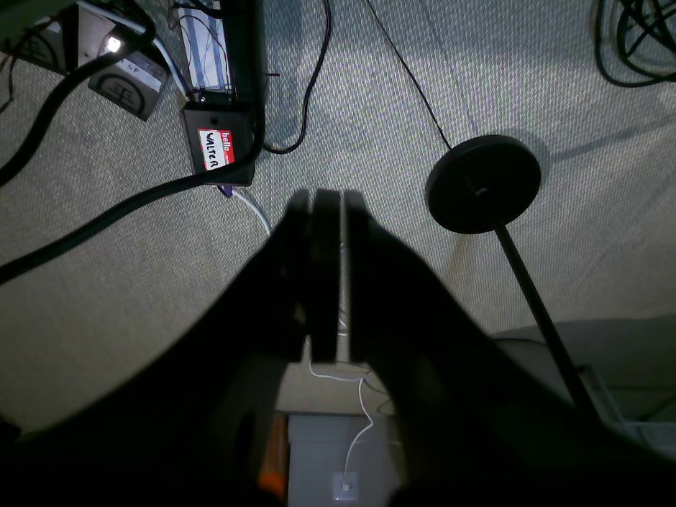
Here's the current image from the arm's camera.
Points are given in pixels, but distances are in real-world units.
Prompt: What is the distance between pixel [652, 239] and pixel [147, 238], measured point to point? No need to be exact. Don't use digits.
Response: twenty-nine inches

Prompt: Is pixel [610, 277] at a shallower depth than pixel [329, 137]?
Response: nope

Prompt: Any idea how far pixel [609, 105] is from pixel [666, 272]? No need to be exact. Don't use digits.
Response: fourteen inches

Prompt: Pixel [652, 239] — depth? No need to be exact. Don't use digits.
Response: twenty-three inches

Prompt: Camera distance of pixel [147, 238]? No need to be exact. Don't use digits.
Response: twenty-two inches

